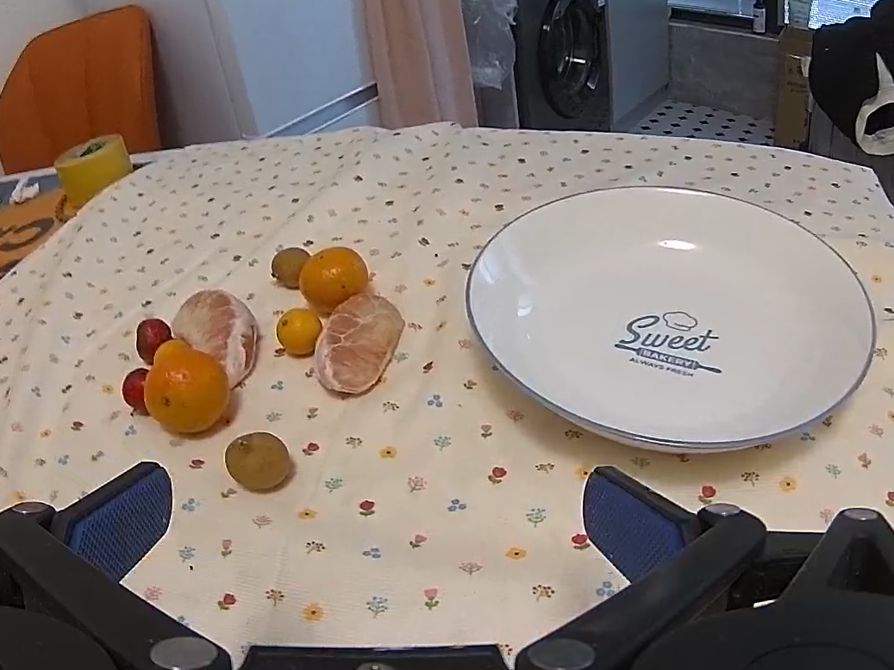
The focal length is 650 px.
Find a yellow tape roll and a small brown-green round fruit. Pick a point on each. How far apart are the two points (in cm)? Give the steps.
Yellow tape roll: at (95, 164), depth ≈ 61.0 cm
Small brown-green round fruit: at (258, 460), depth ≈ 27.4 cm
Offset across the image ≈ 32.6 cm
Depth offset = 61.0 - 27.4 = 33.6 cm
Total distance = √(offset across the image² + depth offset²) = √(32.6² + 33.6²) = 46.8 cm
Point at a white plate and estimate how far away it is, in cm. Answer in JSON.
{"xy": [669, 319], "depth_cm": 31.8}
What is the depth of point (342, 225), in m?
0.475
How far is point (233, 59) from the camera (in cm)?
105.2
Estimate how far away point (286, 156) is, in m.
0.616
